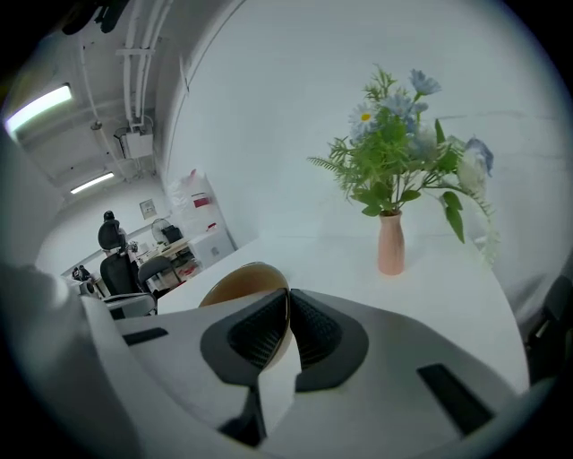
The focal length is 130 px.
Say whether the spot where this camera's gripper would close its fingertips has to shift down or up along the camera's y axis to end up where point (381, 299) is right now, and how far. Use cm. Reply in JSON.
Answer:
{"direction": "down", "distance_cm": 8.4}

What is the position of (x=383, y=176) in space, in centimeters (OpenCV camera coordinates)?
(12.2, -6.3, 14.6)

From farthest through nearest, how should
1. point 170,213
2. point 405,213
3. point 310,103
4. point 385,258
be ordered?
point 170,213, point 310,103, point 405,213, point 385,258

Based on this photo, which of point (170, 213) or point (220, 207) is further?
point (170, 213)

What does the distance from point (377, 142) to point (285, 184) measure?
17.18 inches

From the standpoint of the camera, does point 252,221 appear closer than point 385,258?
No

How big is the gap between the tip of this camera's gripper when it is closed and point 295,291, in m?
0.01

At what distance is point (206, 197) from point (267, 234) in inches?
26.36

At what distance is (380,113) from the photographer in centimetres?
9.6

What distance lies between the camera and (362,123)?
11.6cm

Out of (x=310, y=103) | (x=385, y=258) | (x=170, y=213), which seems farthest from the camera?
(x=170, y=213)

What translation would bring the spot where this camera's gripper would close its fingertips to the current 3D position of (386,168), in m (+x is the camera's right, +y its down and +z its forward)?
(0.123, -0.120, 0.025)

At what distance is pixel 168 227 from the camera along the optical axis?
11.850 feet

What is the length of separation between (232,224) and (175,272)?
1.11 m

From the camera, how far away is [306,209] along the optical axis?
0.52m

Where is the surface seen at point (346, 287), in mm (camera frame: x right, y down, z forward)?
(126, 133, 261)

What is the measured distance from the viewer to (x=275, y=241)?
64.7cm

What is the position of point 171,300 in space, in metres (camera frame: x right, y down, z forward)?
(-0.435, 0.283, 0.372)

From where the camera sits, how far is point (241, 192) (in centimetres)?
74.7

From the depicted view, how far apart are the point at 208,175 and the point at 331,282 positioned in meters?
1.13

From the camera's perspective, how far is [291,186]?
521mm

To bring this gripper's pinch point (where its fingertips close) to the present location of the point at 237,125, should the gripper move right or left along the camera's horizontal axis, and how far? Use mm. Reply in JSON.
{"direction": "left", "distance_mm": 242}

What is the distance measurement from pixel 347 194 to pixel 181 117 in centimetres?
177.5

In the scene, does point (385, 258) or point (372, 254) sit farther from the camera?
point (372, 254)

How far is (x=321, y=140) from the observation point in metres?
0.38

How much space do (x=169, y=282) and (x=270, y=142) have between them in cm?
340.8

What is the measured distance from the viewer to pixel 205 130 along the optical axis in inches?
29.80
